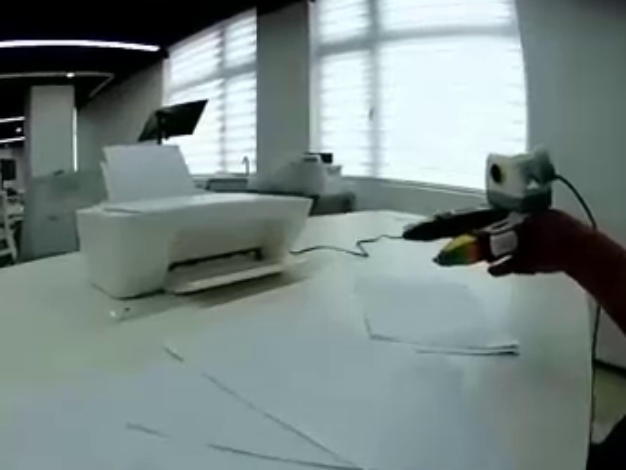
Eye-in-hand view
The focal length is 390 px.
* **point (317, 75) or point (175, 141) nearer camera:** point (317, 75)
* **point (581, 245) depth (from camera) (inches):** 14.4
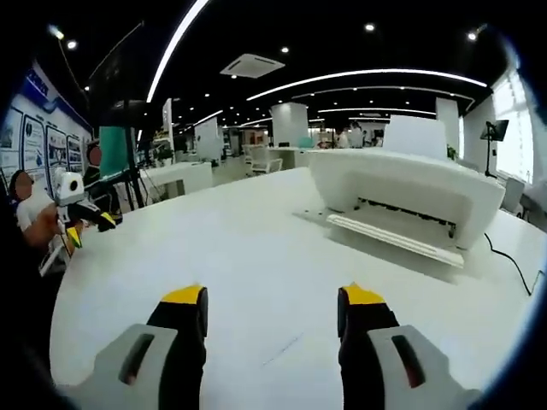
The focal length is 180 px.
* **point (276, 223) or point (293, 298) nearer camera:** point (293, 298)
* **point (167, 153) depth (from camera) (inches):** 106.8
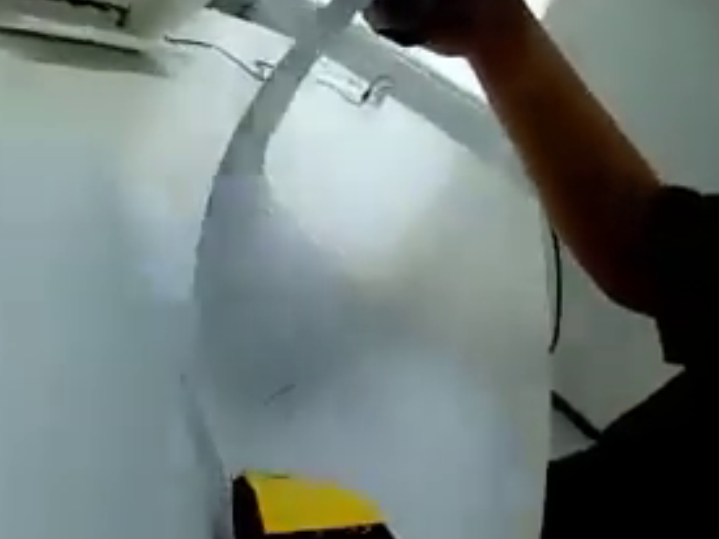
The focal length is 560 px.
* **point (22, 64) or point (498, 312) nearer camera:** point (22, 64)
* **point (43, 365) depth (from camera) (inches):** 6.8
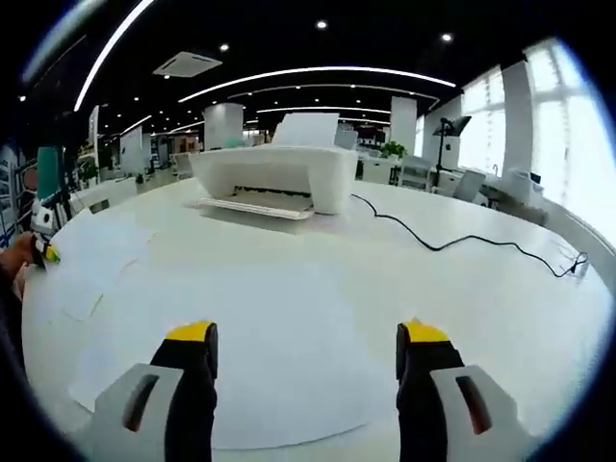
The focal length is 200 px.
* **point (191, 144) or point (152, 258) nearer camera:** point (152, 258)
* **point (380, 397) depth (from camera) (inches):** 4.1
